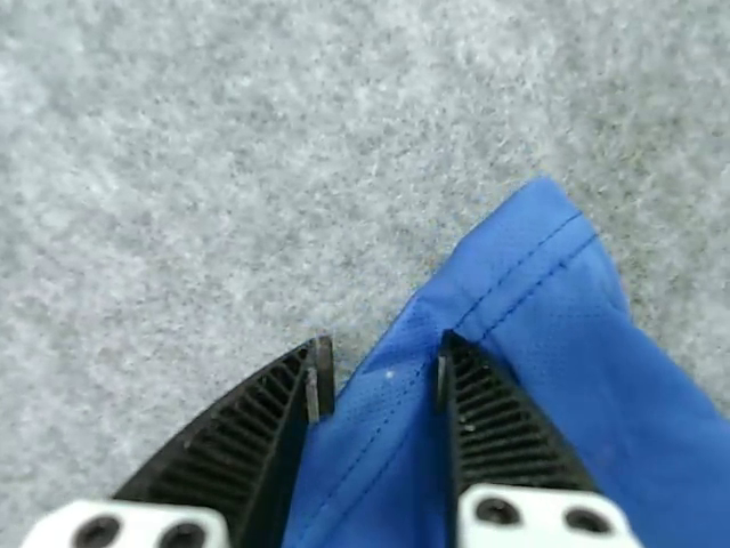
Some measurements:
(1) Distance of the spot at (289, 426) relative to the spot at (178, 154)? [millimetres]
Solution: 63 mm
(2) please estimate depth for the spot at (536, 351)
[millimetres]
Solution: 116 mm
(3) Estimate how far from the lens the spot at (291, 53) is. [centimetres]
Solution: 11.4 cm
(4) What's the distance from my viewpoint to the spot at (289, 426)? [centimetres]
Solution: 10.0 cm
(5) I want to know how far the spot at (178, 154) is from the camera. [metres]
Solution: 0.115 m
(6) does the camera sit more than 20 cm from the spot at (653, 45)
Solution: nope
